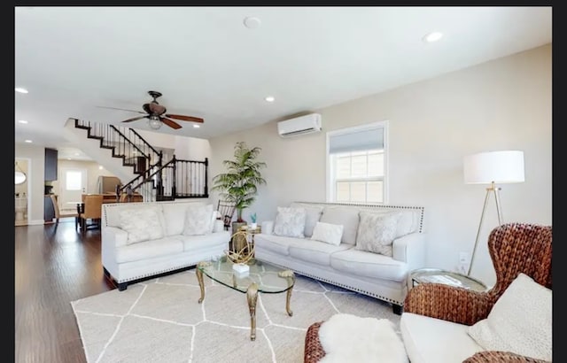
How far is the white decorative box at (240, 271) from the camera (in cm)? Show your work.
Endpoints: (232, 268), (249, 268)
True span ≈ 17.8 cm
Apparent span = 249 - 232 = 17 px
Focal length ≈ 250 px
Distance = focal length * true span / apparent span = 250 * 17.8 / 17 = 261.8 cm
